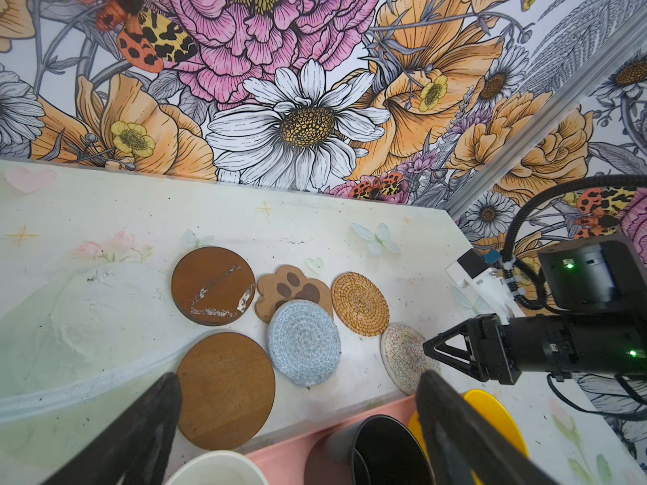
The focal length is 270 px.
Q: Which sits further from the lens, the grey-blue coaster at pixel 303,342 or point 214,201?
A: That would be point 214,201.
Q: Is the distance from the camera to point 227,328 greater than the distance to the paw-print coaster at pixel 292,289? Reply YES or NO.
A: NO
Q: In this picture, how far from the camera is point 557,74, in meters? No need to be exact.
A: The camera is 0.62 m from point 557,74.
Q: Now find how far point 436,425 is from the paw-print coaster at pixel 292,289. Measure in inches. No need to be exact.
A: Around 13 in, point to point.
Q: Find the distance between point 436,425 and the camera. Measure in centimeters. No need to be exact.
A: Estimated at 9 cm.
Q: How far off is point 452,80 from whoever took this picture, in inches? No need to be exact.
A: It's roughly 21 in from the lens.
